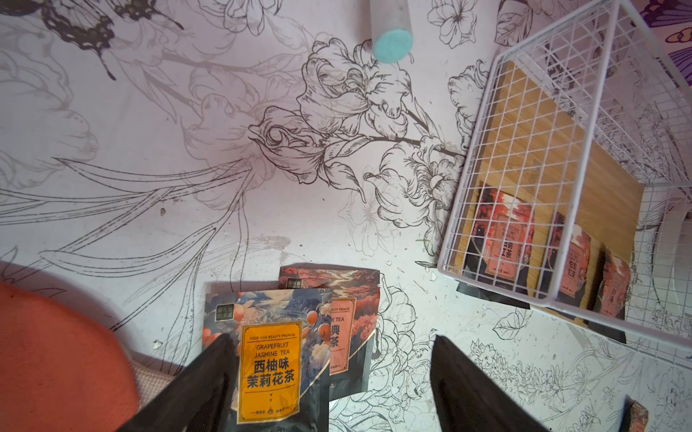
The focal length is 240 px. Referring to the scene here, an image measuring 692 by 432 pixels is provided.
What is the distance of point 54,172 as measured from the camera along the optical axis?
0.121 metres

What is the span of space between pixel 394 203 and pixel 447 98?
0.331 feet

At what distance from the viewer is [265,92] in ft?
0.512

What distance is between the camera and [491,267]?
20.8cm

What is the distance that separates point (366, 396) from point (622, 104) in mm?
444

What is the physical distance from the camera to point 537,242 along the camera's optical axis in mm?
235

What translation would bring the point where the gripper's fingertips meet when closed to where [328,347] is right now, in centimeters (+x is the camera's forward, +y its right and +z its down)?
(6.8, -0.5, 3.6)

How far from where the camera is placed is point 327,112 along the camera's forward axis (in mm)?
171

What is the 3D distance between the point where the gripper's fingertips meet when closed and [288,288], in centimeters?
7.1

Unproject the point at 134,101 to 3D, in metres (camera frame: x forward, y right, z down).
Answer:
(0.132, -0.109, -0.056)

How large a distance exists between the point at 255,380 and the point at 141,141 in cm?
14.2

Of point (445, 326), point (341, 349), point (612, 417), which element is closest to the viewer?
point (341, 349)

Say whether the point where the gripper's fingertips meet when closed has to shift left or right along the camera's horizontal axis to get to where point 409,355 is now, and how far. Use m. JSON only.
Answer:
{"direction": "right", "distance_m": 0.062}

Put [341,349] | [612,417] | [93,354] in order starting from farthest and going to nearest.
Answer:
[612,417], [341,349], [93,354]

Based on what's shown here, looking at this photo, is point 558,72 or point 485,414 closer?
point 485,414

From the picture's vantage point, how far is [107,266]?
0.129 metres

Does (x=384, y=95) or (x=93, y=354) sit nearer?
(x=93, y=354)

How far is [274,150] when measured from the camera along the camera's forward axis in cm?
15.9

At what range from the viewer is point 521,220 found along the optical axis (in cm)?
22.1

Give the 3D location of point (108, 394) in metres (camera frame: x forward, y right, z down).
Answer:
(0.120, -0.112, 0.085)

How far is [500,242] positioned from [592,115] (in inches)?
4.08

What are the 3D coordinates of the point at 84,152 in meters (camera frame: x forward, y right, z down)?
(0.125, -0.129, -0.028)

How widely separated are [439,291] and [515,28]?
0.820 feet

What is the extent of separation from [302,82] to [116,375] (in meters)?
0.187

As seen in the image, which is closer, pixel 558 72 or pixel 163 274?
pixel 163 274

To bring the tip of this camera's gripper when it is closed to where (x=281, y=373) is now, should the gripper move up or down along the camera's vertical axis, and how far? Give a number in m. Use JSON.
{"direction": "down", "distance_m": 0.040}

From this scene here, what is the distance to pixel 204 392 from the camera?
7.4 centimetres
